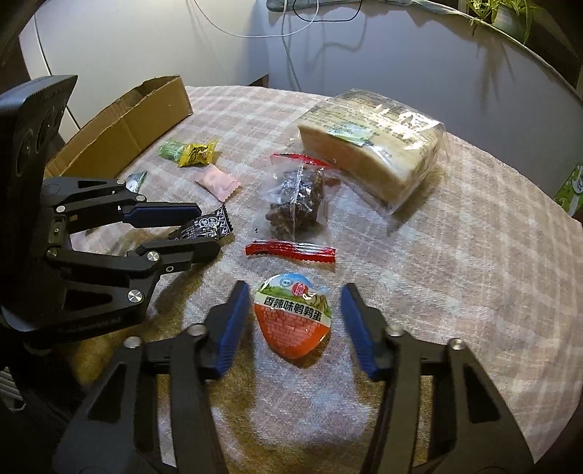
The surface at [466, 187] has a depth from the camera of 157 mm.
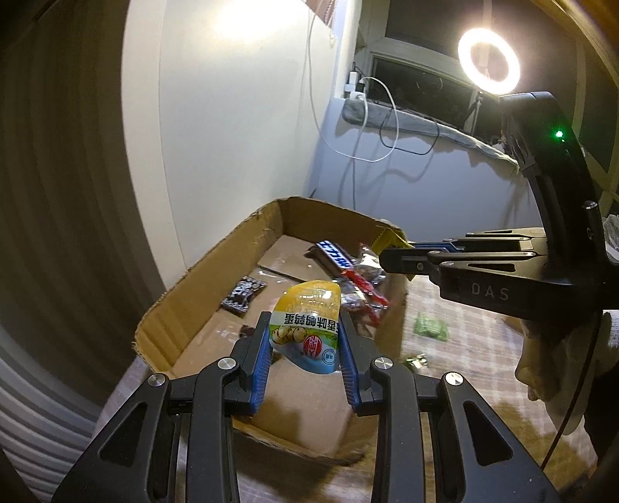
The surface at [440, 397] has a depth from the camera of 60 mm.
